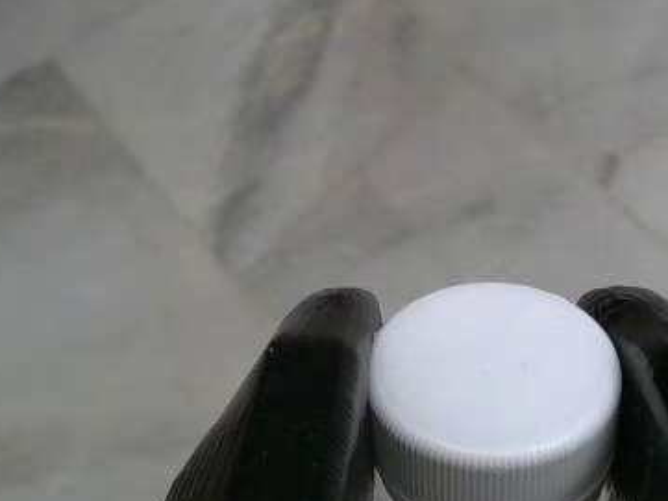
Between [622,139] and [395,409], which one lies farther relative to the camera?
[622,139]

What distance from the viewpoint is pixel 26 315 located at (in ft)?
2.86

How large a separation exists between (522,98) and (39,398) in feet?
2.00

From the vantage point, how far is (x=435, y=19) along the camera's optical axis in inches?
32.57

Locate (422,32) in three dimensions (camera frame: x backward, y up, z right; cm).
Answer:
(-82.7, 24.1, 9.9)

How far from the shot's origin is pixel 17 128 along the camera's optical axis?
92.7 cm

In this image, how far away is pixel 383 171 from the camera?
79.9 cm

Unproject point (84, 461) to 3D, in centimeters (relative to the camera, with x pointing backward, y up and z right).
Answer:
(-82.5, -22.1, -25.9)

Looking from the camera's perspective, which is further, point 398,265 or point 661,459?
point 398,265

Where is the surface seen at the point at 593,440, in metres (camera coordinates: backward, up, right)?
(-0.072, -0.019, 0.026)

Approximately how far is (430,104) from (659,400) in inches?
30.09

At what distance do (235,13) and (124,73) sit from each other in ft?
0.48

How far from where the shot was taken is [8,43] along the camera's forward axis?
3.151 feet

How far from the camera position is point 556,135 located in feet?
2.51

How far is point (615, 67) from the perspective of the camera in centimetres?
77.1

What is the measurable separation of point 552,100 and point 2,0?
0.68 metres

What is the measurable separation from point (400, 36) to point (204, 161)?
257 millimetres

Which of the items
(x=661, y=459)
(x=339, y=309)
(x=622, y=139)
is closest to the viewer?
(x=661, y=459)

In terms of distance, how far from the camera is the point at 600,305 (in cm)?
8.5

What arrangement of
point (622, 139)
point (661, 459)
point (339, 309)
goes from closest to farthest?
point (661, 459), point (339, 309), point (622, 139)

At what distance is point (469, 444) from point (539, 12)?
0.81 metres

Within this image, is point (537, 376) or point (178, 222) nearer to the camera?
point (537, 376)

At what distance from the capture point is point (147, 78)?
2.942 ft
